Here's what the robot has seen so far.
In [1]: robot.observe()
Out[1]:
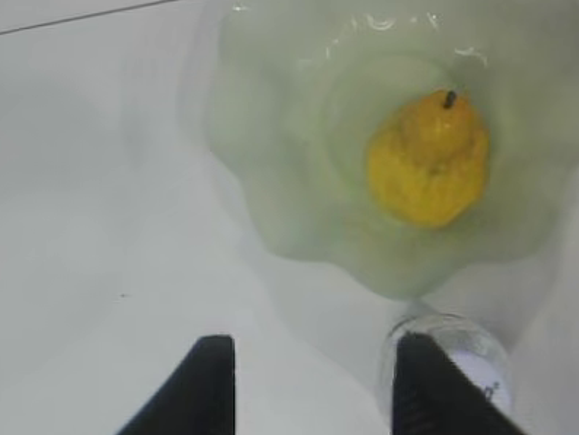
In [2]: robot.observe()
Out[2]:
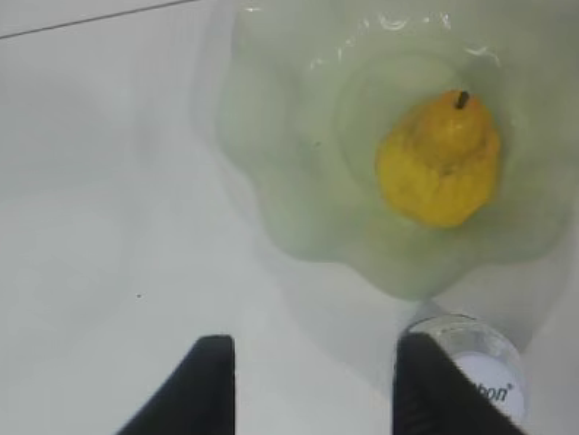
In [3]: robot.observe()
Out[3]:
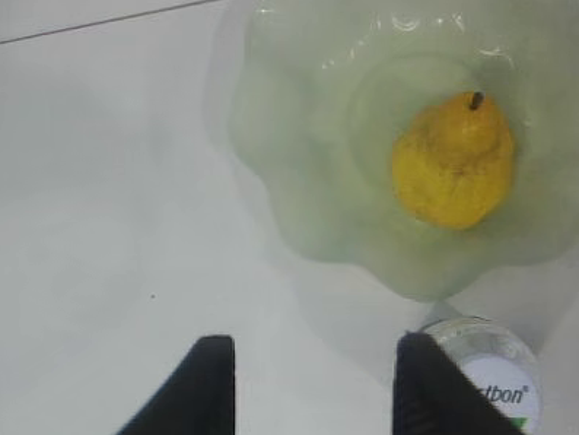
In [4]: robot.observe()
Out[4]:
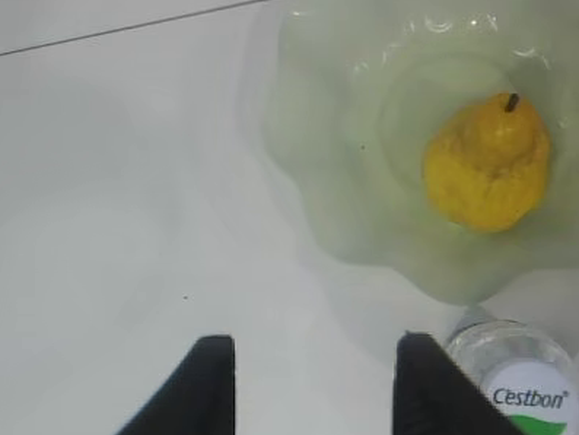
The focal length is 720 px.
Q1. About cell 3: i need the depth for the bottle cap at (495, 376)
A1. Estimated at 24.1 cm.

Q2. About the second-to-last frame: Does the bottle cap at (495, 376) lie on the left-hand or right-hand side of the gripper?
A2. Going by the photo, right.

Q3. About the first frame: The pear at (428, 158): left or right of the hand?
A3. Should be right.

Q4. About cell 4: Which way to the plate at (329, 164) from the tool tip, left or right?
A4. Easy: right.

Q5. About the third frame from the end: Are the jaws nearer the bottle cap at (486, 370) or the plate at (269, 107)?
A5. It's the bottle cap.

